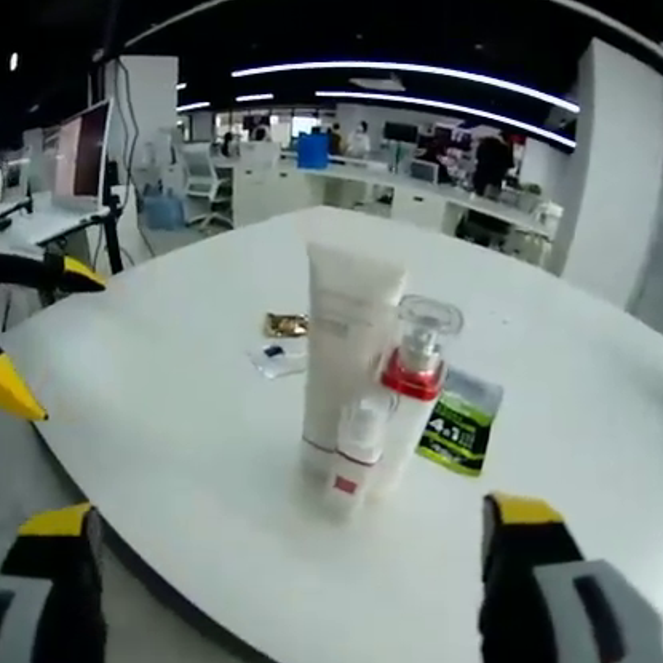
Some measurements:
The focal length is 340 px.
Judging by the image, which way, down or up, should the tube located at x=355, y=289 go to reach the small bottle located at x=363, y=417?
down
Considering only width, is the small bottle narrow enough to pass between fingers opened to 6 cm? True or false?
true
